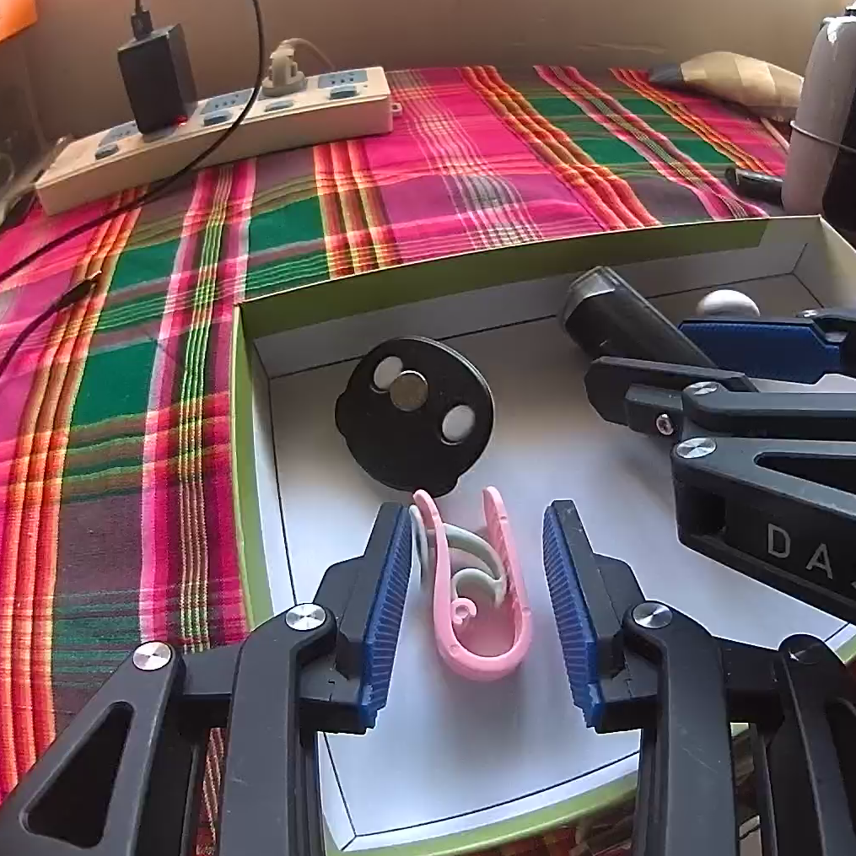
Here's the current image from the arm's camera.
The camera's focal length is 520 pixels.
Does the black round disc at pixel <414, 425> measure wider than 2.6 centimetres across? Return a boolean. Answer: true
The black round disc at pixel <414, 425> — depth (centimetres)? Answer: 13.5 centimetres
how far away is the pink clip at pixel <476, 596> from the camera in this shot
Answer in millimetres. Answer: 116 millimetres
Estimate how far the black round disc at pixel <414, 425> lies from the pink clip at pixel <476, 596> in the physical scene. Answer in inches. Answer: 1.8 inches
